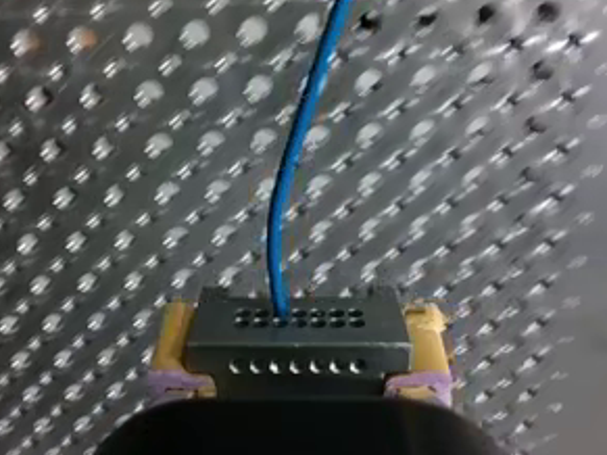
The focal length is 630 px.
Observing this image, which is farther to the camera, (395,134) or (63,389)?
(63,389)

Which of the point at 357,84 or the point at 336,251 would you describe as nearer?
the point at 357,84

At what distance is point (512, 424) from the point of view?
0.298m

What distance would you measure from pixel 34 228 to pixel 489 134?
0.597 feet

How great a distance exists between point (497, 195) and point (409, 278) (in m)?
0.049

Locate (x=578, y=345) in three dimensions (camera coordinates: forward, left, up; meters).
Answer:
(0.277, -0.120, -0.052)

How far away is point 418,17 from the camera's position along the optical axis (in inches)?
8.50

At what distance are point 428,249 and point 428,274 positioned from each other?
0.012 metres

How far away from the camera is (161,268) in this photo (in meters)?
0.261

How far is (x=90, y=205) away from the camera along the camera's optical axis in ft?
0.815

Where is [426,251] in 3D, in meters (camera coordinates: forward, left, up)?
(0.257, -0.050, -0.010)

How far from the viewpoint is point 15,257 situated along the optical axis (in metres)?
0.259

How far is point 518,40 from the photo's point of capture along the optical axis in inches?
8.63

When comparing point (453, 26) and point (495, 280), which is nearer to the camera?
point (453, 26)

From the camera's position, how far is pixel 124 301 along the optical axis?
0.270m

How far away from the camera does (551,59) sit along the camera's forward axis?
0.728 ft

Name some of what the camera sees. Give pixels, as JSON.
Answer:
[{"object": "connector", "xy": [297, 343]}]

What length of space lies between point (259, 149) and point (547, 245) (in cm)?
12.2
